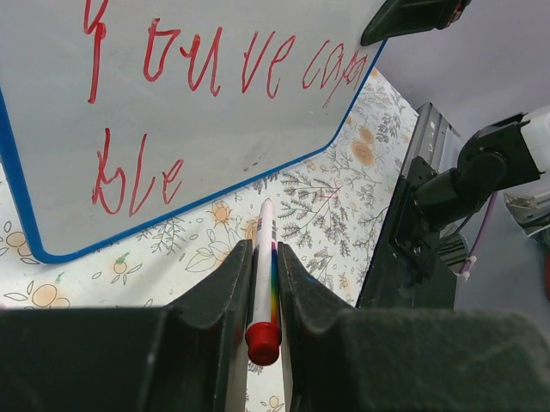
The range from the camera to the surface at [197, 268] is 24 cm.
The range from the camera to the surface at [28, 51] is 12 cm.
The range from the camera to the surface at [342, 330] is 4 cm.
